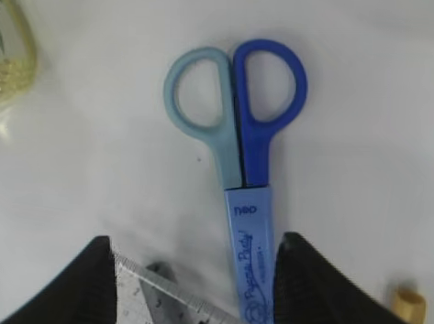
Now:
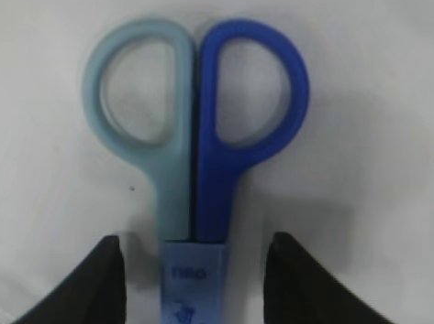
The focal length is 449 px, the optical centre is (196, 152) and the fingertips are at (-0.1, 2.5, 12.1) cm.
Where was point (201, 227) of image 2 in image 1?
[249, 177]
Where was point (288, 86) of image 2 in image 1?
[293, 78]
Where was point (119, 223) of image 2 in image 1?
[193, 185]
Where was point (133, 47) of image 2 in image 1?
[192, 66]
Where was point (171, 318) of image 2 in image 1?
[237, 244]
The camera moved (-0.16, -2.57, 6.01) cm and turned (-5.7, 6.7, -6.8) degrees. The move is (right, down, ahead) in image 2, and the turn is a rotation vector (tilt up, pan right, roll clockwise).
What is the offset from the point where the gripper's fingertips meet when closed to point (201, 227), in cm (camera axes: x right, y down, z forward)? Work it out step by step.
Match in image 1: (249, 177)
Lens distortion: small
Corrected for the turn = (249, 177) rotated by (5.7, -6.7, 6.8) degrees = (196, 135)
Shift in y = 135 - 227 = -92 px
Pixels from centre = 135 - 152 = -17 px
Depth = (focal length * move down - pixels from centre * move ahead) / shift = (449 * (-2.57) - (-17) * 6.01) / (-92) = (-1153.93 - (-102.17)) / (-92) = -1051.76 / (-92) = 11.4 cm
Right of the camera = (x - centre x) * depth / focal length = (201 - 196) * 11.4 / 449 = 0.1 cm
Down from the camera = (y - centre y) * depth / focal length = (227 - 152) * 11.4 / 449 = 1.9 cm
Offset = (right, down, depth) - fingertips = (0.1, 1.9, 11.4) - (-0.1, 2.5, 12.1) = (0.2, -0.6, -0.7) cm
Between the fingers? yes
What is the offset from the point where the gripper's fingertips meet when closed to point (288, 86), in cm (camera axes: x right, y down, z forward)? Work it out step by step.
Match in image 1: (293, 78)
Lens distortion: small
Corrected for the turn = (293, 78) rotated by (5.7, -6.7, 6.8) degrees = (251, 42)
Shift in y = 42 - 86 = -44 px
Pixels from centre = 42 - 152 = -110 px
Depth = (focal length * move down - pixels from centre * move ahead) / shift = (449 * (-2.57) - (-110) * 6.01) / (-44) = (-1153.93 - (-661.1)) / (-44) = -492.83 / (-44) = 11.2 cm
Right of the camera = (x - centre x) * depth / focal length = (288 - 196) * 11.2 / 449 = 2.3 cm
Down from the camera = (y - centre y) * depth / focal length = (86 - 152) * 11.2 / 449 = -1.6 cm
Offset = (right, down, depth) - fingertips = (2.3, -1.6, 11.2) - (-0.1, 2.5, 12.1) = (2.4, -4.1, -0.9) cm
Between the fingers? no
